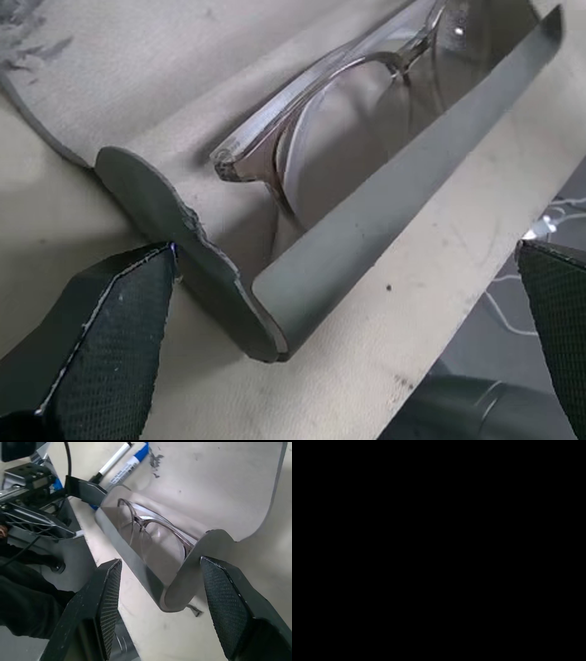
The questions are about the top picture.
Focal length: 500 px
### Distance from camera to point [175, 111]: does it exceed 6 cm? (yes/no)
yes

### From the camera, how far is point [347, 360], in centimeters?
roughly 12.5 cm

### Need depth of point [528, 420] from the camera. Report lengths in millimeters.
roughly 413 mm

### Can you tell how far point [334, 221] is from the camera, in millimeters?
roughly 107 mm

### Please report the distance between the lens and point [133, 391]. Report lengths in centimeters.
roughly 7.9 cm

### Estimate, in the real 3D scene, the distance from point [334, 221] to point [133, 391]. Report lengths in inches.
roughly 2.0 in

